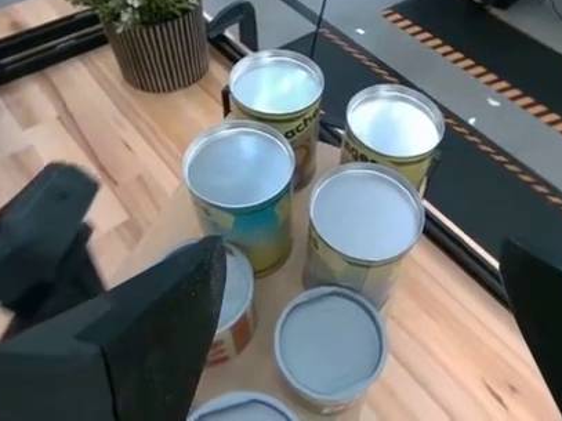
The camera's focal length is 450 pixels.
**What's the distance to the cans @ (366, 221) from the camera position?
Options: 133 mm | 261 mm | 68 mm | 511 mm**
261 mm

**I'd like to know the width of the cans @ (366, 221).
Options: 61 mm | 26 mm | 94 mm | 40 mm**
61 mm

